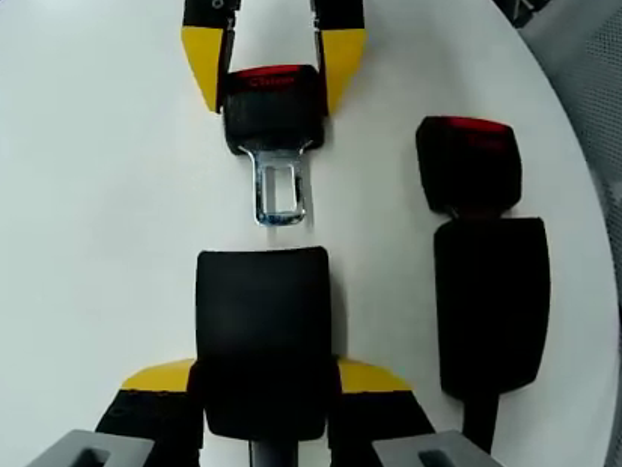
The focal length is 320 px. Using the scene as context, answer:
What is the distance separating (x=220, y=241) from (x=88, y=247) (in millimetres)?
80

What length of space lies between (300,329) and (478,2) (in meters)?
0.325

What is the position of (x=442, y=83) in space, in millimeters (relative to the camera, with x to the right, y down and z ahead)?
(91, -96, 183)

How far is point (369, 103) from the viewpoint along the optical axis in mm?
176

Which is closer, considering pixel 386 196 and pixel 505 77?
pixel 386 196

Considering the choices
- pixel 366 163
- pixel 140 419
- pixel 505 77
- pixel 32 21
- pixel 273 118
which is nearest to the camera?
pixel 140 419

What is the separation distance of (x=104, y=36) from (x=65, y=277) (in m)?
0.215

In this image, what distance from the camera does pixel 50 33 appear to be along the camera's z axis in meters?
0.208

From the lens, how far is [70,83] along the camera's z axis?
18.2 centimetres

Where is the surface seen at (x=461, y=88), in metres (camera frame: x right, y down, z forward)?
(0.106, -0.094, 0.183)

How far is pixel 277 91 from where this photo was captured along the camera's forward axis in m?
0.145

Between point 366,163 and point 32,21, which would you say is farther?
point 32,21

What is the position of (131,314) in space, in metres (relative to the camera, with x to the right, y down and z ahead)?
(-0.088, 0.043, 0.139)

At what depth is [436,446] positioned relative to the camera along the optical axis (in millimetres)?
58

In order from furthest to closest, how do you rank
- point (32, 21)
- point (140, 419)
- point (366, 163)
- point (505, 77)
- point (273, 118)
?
point (32, 21) > point (505, 77) > point (366, 163) > point (273, 118) > point (140, 419)

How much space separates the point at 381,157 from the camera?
166mm

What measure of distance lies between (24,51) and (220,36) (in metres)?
0.305

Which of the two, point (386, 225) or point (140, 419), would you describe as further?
point (386, 225)

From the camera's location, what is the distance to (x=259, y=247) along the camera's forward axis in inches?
5.96

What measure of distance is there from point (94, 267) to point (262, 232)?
97 mm

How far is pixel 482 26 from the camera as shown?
0.206 metres

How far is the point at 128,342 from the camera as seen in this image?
135mm

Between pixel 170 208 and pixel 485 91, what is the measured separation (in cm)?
21.8
